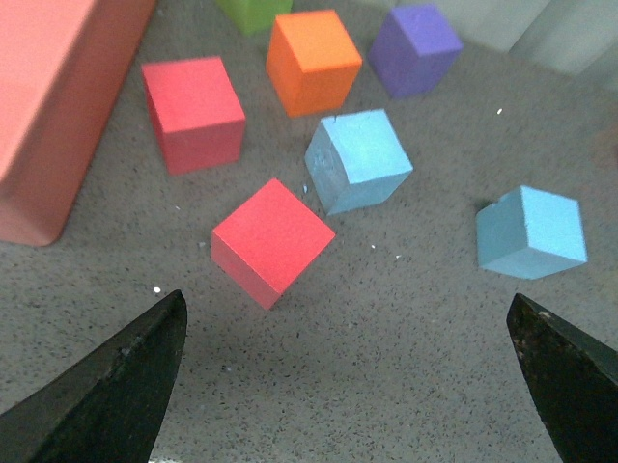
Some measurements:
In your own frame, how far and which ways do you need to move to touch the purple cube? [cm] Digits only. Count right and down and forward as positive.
+9.1, -4.1, +32.2
